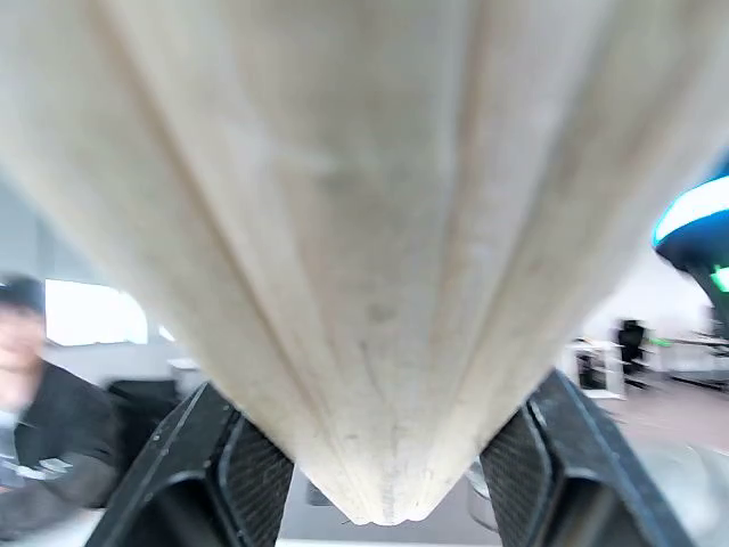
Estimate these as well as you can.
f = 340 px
The vector from the surface at (435, 413) to the surface at (238, 318) has a length of 0.04 m.
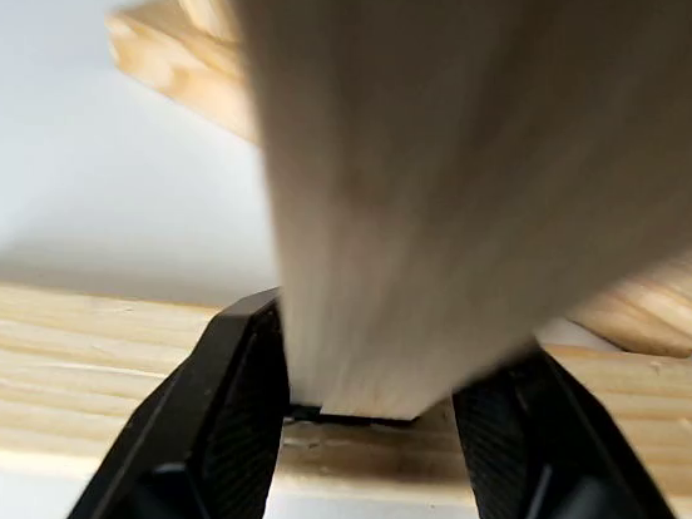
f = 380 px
The vector from the surface at (232, 330) to the surface at (197, 50) has a length of 0.13 m.
